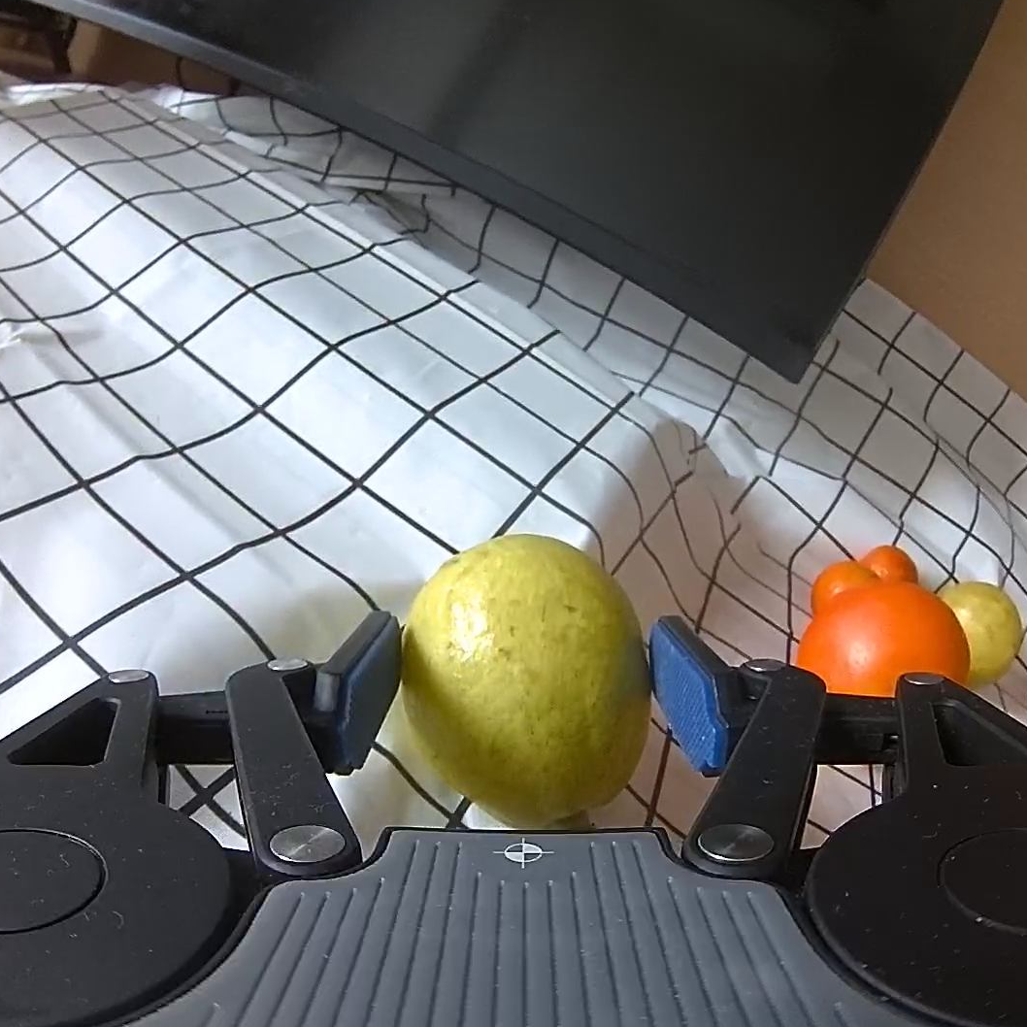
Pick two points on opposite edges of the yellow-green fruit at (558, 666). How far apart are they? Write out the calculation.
Physical size ≈ 4.9 cm
Endpoints: (409, 724), (640, 635)
Apparent size = √((640 - 409)² + (724 - 635)²) = 248 px
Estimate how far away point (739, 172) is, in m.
0.351
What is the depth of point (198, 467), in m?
0.216
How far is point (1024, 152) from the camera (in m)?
0.399
